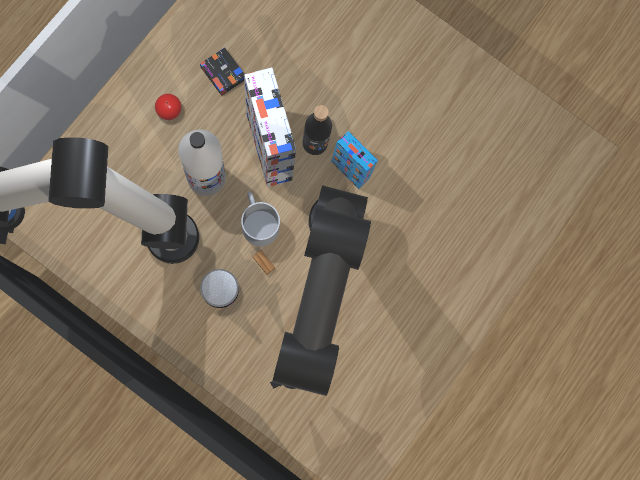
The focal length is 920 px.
Relative to the camera, the box located at 353,160 sits at a depth of 200 centimetres.
Out of the point at 559,442 and the can located at 219,288, the one further from the camera is the point at 559,442.
The distance from the camera to the bottle located at 202,162 is 187 centimetres.
Seen from the camera, the point at 348,167 lies at a depth of 207 centimetres.
The point at 197,231 lies at roughly 207 centimetres from the camera.
